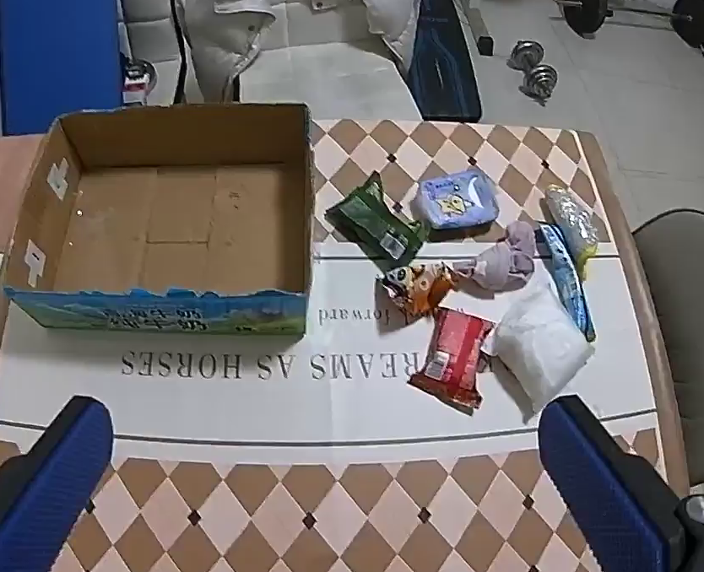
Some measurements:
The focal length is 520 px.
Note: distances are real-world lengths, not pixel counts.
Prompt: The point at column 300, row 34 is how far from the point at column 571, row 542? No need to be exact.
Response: Roughly 124 cm.

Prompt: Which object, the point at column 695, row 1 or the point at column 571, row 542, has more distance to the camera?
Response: The point at column 695, row 1, I'd say.

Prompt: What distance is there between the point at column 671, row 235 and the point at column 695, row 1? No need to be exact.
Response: That's roughly 254 cm.

